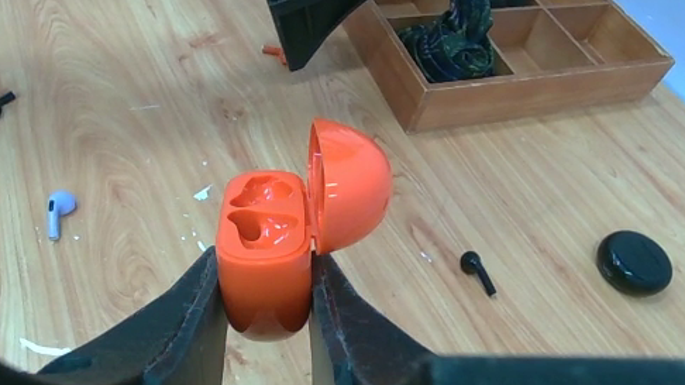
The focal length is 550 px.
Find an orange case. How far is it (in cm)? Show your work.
Location: (274, 216)
Edges: (226, 308), (357, 131)
Apparent size = √((357 - 226)² + (308 - 131)²) = 220 px
Physical size ≈ 4.7 cm
Depth = focal length × physical size / apparent size = 550 × 4.7 / 220 = 11.8 cm
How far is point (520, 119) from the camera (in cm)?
47.9
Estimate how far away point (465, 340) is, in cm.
34.2
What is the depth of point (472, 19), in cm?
42.5
